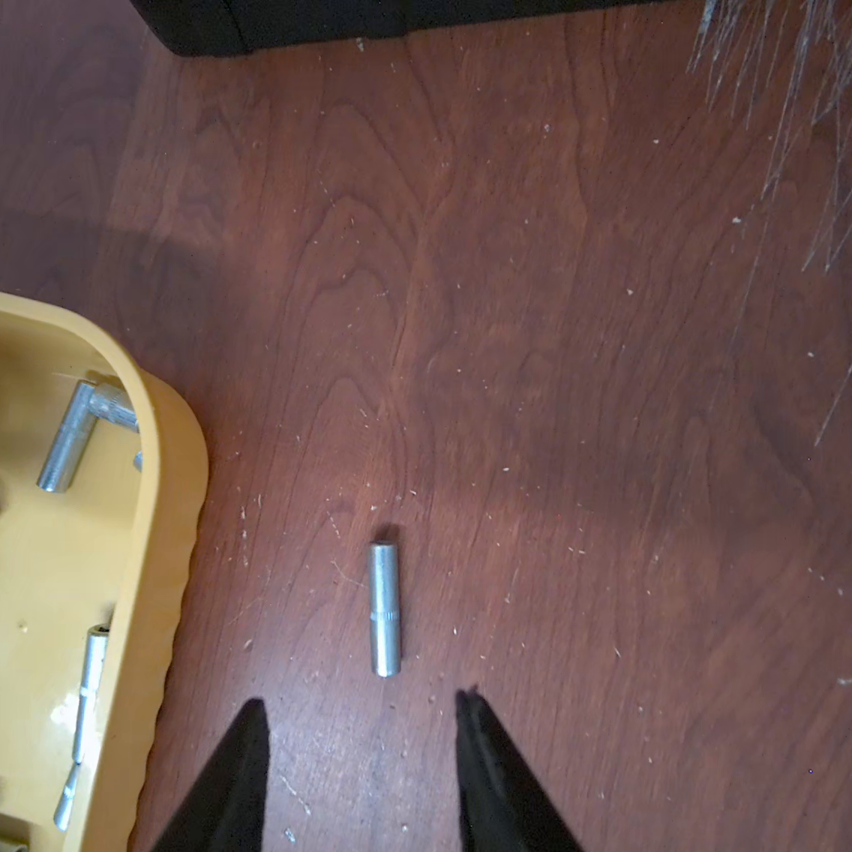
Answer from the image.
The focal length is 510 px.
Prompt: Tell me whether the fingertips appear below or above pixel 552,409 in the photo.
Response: Below

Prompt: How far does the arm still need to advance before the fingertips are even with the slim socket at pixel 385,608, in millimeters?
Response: 84

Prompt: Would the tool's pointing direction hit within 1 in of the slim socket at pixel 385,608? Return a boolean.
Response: False

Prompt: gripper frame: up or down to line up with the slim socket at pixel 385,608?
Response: down

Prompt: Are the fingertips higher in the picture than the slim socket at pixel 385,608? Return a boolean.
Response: False

